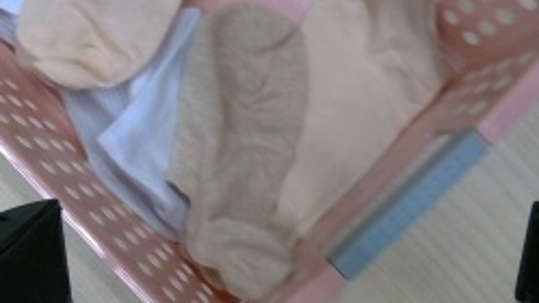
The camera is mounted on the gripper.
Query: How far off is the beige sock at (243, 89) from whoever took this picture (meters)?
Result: 0.257 m
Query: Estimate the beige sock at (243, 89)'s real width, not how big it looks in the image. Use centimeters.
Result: 6.3 cm
